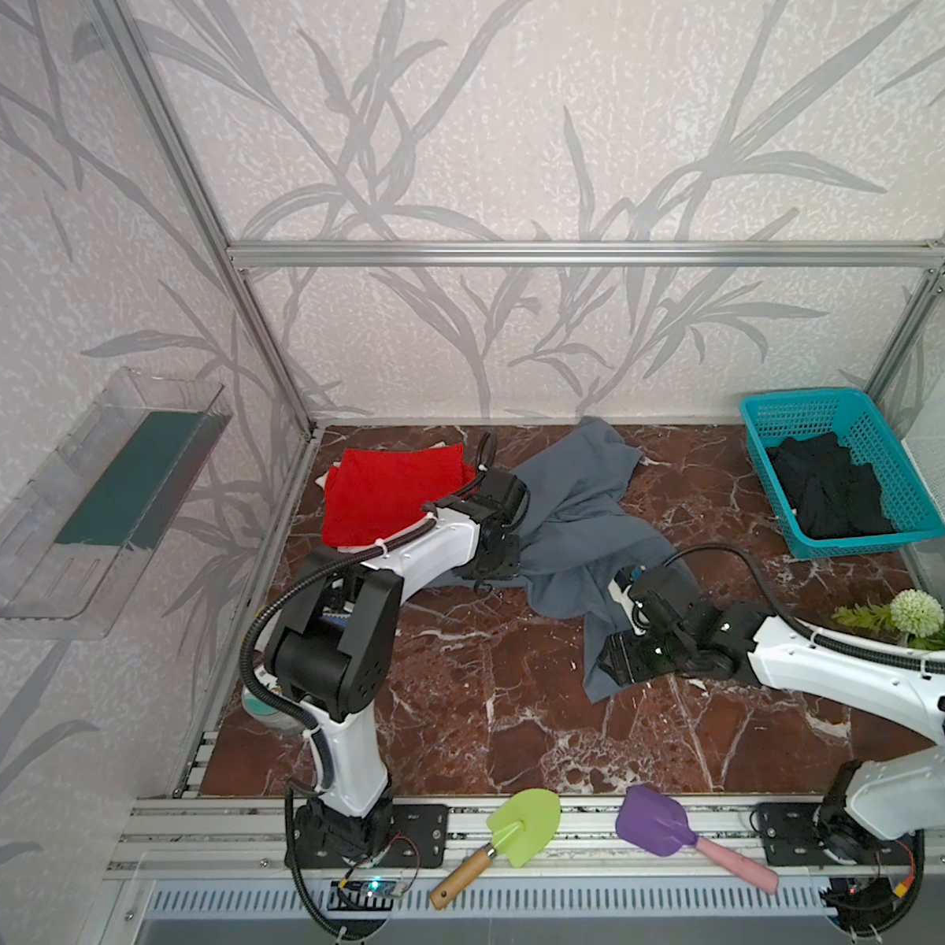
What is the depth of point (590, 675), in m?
0.884
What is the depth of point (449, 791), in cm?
78.9
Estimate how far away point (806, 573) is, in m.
1.012
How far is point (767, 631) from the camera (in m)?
0.589
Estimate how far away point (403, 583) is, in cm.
51.8
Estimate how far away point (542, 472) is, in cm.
114.7
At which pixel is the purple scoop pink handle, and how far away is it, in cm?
(652, 820), 75.0 cm
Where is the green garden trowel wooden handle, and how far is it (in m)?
(522, 825), 0.749 m
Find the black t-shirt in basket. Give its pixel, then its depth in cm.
(828, 495), 105.1 cm
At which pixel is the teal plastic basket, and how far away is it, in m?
(838, 479), 1.108 m
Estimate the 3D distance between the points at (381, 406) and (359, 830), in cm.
84.3
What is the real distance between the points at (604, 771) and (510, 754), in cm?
13.4
